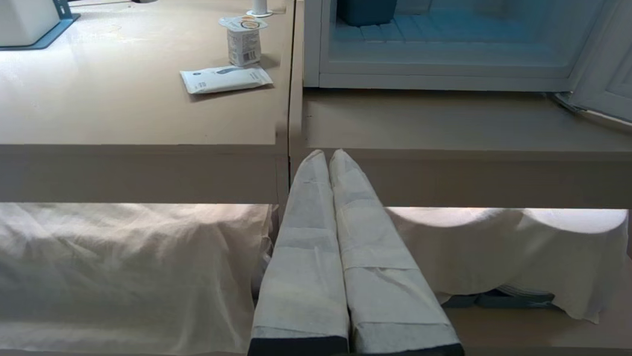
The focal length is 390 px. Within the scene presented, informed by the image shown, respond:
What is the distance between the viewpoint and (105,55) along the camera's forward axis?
66.0 centimetres

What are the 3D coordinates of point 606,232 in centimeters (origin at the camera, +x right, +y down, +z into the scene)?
(51.4, 9.6, 72.0)

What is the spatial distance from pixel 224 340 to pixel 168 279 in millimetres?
168

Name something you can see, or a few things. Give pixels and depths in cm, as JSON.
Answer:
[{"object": "similar lidded cup", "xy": [243, 41], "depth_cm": 60.5}]

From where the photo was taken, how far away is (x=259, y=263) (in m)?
0.77

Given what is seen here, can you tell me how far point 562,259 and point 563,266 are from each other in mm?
18

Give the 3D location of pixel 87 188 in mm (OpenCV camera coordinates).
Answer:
(-297, 14, 495)

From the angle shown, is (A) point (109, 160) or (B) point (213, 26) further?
(B) point (213, 26)

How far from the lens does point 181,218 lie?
29.79 inches

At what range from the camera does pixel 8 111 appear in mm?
505

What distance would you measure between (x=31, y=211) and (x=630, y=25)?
1.02 meters

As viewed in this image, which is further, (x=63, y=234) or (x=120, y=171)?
(x=63, y=234)

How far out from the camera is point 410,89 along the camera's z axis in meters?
0.55

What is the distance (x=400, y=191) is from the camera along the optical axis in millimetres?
510

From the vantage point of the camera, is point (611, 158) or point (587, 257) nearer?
point (611, 158)

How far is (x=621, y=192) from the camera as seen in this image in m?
0.52

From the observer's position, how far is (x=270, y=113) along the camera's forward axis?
513 millimetres

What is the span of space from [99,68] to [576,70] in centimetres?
69.0
